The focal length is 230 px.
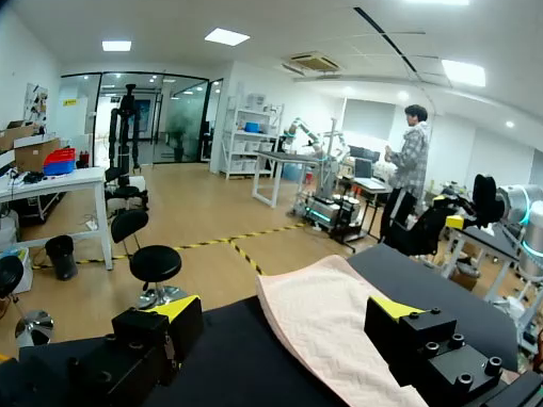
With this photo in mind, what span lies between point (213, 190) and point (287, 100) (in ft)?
7.57

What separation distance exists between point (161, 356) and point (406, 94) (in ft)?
14.52

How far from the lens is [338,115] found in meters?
4.77

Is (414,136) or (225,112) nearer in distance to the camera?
(414,136)

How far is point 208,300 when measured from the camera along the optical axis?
4.297 feet

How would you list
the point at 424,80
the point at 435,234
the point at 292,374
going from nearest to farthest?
the point at 292,374 < the point at 435,234 < the point at 424,80

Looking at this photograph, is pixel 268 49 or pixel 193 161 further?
pixel 193 161

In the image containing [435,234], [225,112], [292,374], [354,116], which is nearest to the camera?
[292,374]

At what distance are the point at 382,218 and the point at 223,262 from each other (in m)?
1.45

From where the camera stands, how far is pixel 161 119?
3826 mm

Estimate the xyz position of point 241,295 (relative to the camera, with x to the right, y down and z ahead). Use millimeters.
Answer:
(-204, 614, 1415)

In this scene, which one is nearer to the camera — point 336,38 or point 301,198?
point 336,38

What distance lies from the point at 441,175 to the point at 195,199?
4.43 metres

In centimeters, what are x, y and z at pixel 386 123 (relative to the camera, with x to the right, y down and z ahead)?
(238.5, -171.8, 408.5)

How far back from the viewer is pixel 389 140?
4128 mm

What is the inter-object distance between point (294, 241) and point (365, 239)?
0.95 m

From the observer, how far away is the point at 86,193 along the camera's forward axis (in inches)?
85.26

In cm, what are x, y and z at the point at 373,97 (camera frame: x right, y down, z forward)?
(205.4, -219.5, 391.0)

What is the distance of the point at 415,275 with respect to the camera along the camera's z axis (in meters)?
0.61

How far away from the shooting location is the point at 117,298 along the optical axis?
109.5 centimetres

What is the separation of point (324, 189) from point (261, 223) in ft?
3.00

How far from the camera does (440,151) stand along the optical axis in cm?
351.9

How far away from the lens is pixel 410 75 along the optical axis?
2.57 m
